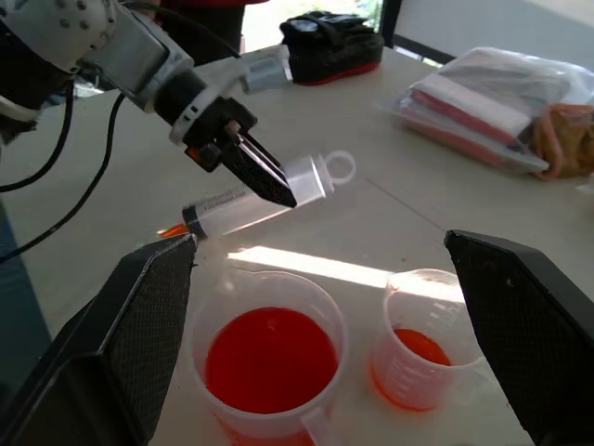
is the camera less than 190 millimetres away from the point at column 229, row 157 No
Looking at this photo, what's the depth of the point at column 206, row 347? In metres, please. 0.222 metres
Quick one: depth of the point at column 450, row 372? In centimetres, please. 21.8 centimetres
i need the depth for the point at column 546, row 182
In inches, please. 19.4 inches
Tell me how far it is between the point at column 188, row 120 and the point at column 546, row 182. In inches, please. 18.6 inches
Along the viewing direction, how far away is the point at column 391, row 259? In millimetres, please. 386 millimetres
